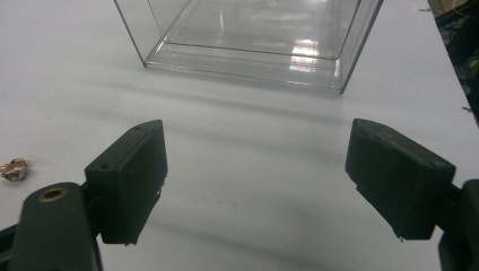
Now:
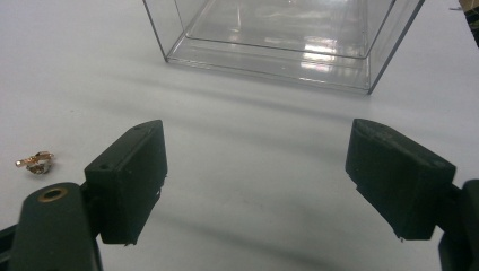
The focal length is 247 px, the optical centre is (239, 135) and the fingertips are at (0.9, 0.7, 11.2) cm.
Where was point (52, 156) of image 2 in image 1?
[29, 163]
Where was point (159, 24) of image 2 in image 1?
[136, 29]
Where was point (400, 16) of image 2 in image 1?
[366, 16]
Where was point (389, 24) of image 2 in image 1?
[357, 24]
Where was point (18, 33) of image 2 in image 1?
out of view
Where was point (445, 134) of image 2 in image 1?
[412, 130]
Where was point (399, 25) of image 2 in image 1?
[365, 25]
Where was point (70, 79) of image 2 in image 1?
[48, 86]
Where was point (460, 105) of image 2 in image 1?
[426, 102]
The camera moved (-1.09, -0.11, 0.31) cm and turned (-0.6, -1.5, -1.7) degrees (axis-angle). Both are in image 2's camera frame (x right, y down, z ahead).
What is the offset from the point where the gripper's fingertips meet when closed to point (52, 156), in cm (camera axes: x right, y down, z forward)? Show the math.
Same point in image 1: (29, 163)
Lens distortion: small
Without the rotation = (29, 163) rotated by (0.6, 1.5, 1.7) degrees = (39, 154)
Disparity in x = 39 − 52 = -13 px
Pixels from centre = 39 − 239 = -200 px
Depth = (focal length × move right − pixels from centre × move ahead) ÷ disparity = (247 × (-1.09) − (-200) × 0.31) ÷ (-13) = (-269.23 − (-62)) ÷ (-13) = -207.23 ÷ (-13) = 15.9 cm
Right of the camera ≈ -12.2 cm
Down from the camera ≈ 1.4 cm
From the fingertips = (right, down, depth) − fingertips = (-12.2, 1.4, 15.9) − (0.9, 0.7, 11.2) = (-13.1, 0.7, 4.7) cm
If I closed now, would that point be between the fingertips? no
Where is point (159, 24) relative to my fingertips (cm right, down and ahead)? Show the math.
Same point in image 1: (136, 29)
Lens distortion: small
Without the rotation = (136, 29) rotated by (0.6, 1.5, 1.7) degrees = (146, 24)
Disparity in x = 146 − 159 = -13 px
Pixels from centre = 146 − 239 = -93 px
Depth = (focal length × move right − pixels from centre × move ahead) ÷ disparity = (247 × (-1.09) − (-93) × 0.31) ÷ (-13) = (-269.23 − (-28.83)) ÷ (-13) = -240.4 ÷ (-13) = 18.5 cm
Right of the camera = (x − centre x) × depth ÷ focal length = (159 − 239) × 18.5 ÷ 247 = -6.0 cm
Down from the camera = (y − centre y) × depth ÷ focal length = (24 − 135) × 18.5 ÷ 247 = -8.3 cm
From the fingertips = (right, down, depth) − fingertips = (-6.0, -8.3, 18.5) − (0.9, 0.7, 11.2) = (-6.9, -9.0, 7.3) cm
If I closed now, would that point be between the fingertips? no
